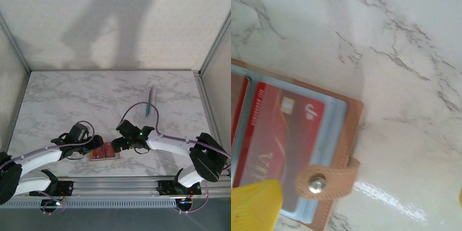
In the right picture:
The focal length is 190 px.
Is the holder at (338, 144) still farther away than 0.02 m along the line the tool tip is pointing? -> Yes
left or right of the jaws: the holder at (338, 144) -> Left
